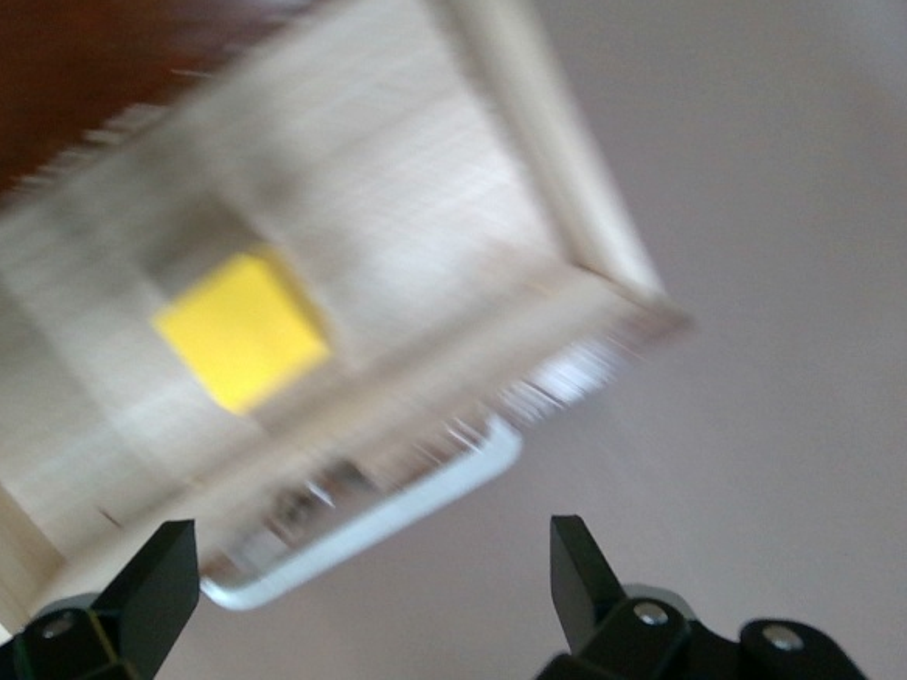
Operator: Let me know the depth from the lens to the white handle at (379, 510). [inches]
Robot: 11.1 in
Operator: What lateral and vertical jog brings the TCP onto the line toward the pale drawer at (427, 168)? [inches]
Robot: 0.7 in to the right, then 4.4 in up
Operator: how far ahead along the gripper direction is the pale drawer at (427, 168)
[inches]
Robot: 5.1 in
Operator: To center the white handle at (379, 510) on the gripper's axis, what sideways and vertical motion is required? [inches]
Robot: 0.2 in to the left, then 1.9 in down
